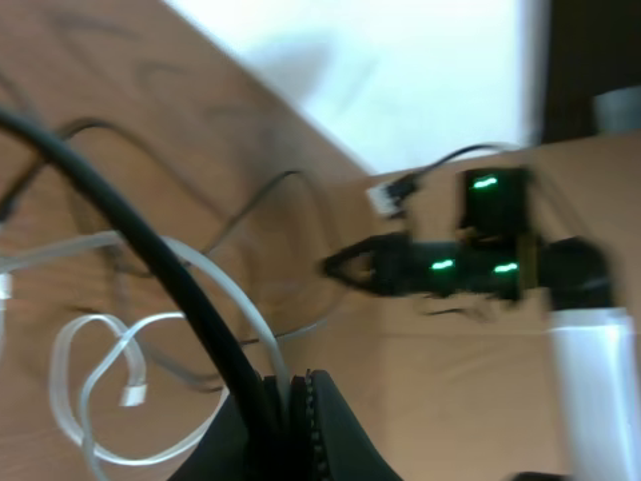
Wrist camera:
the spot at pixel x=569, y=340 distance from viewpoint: 40.9cm
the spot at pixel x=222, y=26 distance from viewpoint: 52.2cm
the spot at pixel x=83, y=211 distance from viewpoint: 35.3cm
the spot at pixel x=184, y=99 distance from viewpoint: 49.1cm
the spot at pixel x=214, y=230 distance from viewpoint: 51.7cm
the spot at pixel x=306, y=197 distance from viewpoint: 77.6cm
